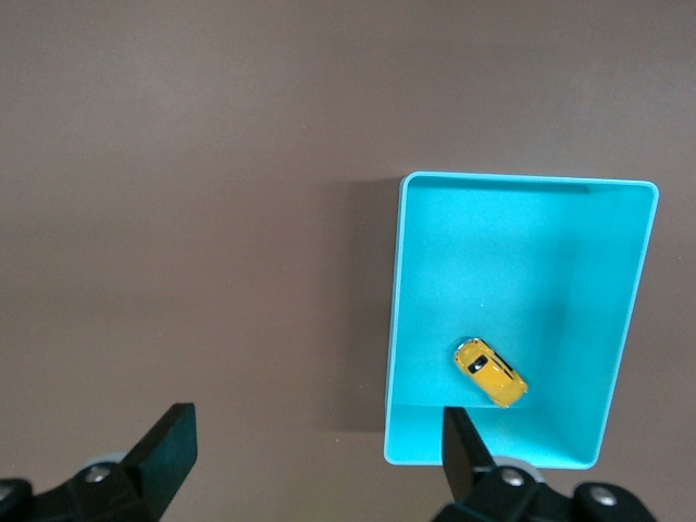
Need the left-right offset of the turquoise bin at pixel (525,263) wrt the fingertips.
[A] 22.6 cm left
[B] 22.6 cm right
[B] 22.6 cm right

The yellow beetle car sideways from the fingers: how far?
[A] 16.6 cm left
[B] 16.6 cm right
[B] 16.6 cm right

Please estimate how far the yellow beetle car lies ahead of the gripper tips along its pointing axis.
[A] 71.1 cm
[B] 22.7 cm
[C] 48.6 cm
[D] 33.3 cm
[D] 33.3 cm

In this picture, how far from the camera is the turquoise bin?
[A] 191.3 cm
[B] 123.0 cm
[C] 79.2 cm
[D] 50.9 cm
[D] 50.9 cm

